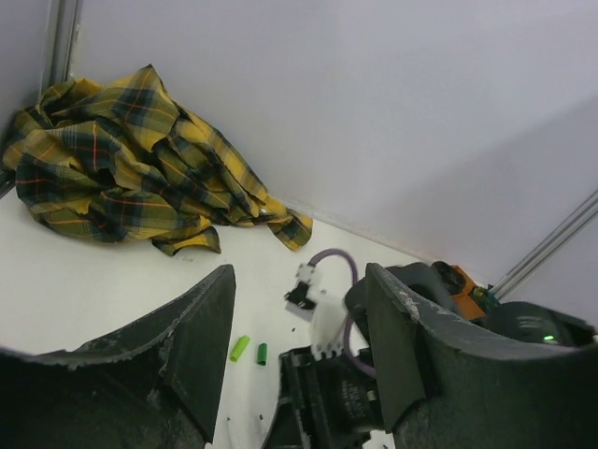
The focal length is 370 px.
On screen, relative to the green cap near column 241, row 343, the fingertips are higher.
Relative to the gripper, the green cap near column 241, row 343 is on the left.
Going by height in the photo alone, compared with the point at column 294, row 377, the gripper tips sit higher.
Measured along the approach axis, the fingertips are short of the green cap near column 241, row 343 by 4.5 inches.
